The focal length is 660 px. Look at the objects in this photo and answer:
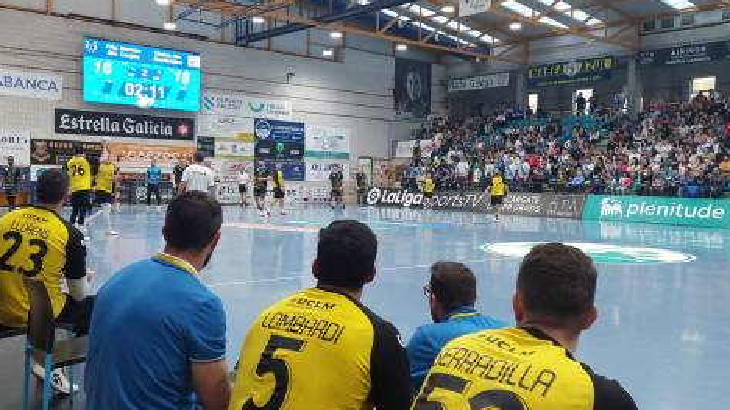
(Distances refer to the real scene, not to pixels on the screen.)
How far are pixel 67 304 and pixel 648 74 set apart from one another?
3035 cm

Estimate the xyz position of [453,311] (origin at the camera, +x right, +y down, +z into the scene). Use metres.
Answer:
(0.37, 0.45, 2.78)

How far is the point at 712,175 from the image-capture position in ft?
66.6

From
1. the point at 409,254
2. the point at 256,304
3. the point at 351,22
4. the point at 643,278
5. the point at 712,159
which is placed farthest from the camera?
the point at 351,22

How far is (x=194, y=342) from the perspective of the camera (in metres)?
2.13

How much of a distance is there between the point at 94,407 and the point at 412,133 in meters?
33.5

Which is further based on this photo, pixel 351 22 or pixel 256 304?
pixel 351 22

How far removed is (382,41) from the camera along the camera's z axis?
110ft

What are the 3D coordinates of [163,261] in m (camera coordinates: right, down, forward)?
(-0.69, 0.19, 2.27)

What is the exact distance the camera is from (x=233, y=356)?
4.69 metres

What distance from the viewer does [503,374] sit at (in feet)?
4.73

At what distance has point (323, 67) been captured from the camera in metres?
31.4

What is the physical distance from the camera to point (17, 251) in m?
3.88

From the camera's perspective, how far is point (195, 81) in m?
26.7

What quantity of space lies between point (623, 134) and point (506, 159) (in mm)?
4627

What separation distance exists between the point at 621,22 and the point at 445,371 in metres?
29.2

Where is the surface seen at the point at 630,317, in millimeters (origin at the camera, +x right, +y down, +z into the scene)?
(2498, 1056, 6231)

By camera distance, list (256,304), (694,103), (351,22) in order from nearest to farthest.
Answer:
(256,304) < (694,103) < (351,22)

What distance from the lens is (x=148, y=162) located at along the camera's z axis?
26.1 meters

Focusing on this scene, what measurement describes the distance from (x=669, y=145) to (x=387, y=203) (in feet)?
37.3

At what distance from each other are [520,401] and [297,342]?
72 centimetres

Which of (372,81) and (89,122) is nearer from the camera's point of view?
(89,122)
